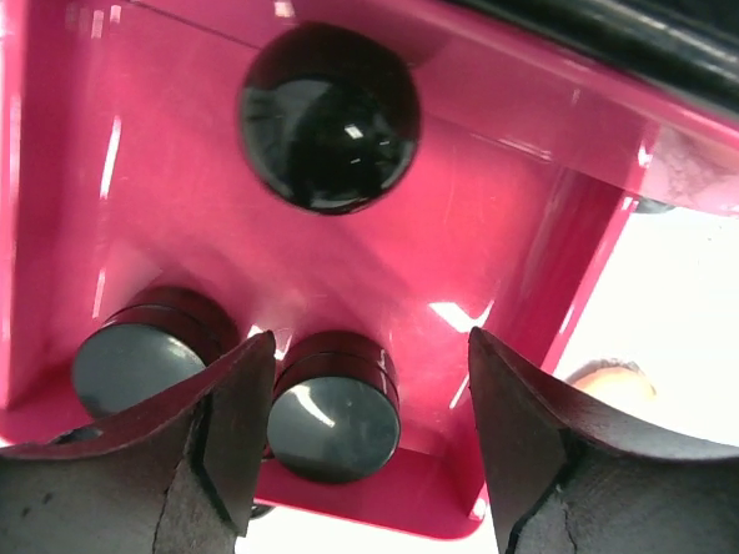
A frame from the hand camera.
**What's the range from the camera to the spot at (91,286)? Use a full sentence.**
The spot at (91,286) is at a depth of 6.9 in.

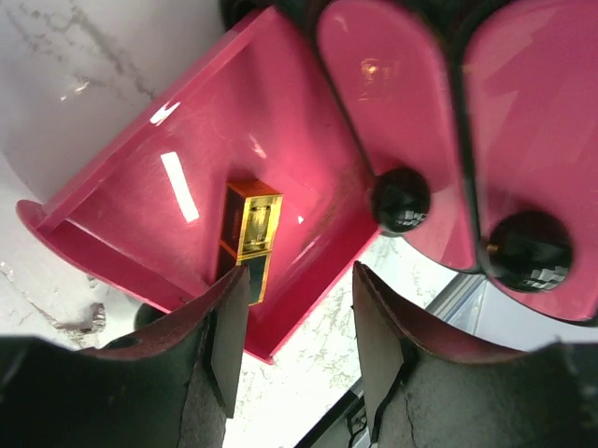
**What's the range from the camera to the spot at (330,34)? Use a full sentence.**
The spot at (330,34) is at a depth of 5.1 in.

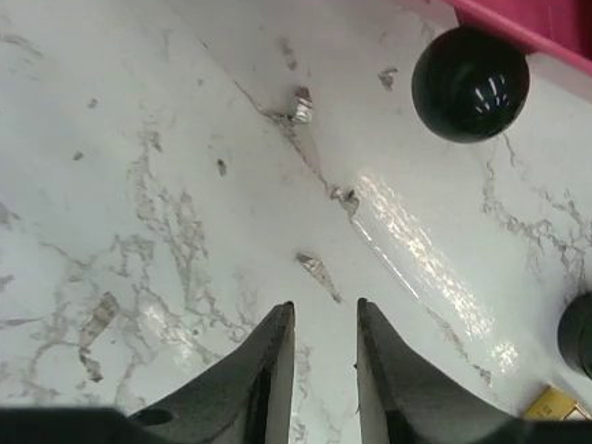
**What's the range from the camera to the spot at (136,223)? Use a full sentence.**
The spot at (136,223) is at a depth of 9.4 in.

